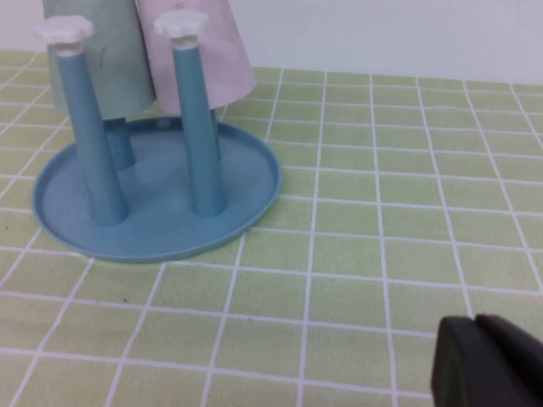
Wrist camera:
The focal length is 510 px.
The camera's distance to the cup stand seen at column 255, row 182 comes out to 40.3 centimeters.
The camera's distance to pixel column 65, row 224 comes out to 37.1 centimeters.
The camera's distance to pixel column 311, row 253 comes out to 34.7 centimeters.
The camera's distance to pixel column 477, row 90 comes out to 52.7 centimeters.
